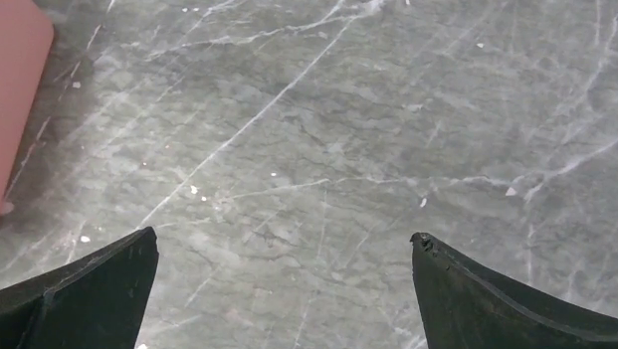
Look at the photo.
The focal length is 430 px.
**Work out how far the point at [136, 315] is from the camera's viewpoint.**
12.9 cm

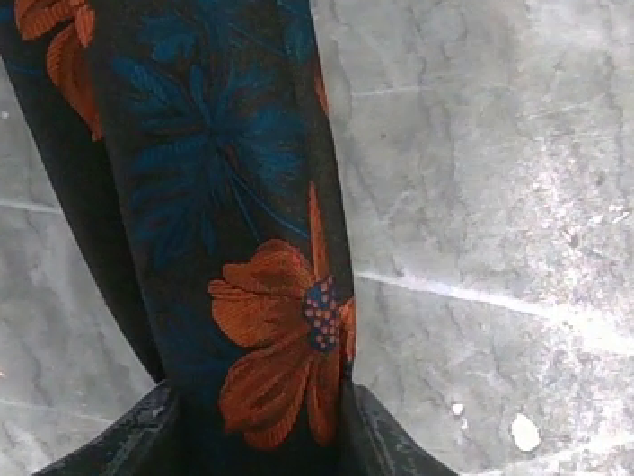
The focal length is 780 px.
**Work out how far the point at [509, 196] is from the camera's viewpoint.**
14.7 cm

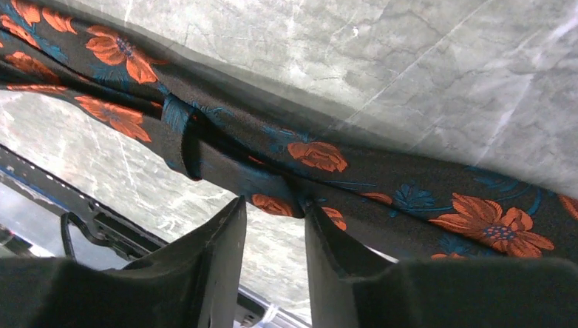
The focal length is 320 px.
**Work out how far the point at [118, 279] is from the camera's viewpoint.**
4.2 cm

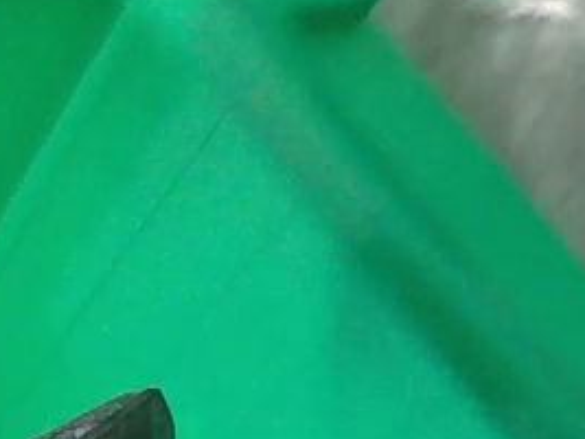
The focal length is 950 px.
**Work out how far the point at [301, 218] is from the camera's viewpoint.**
24.8 cm

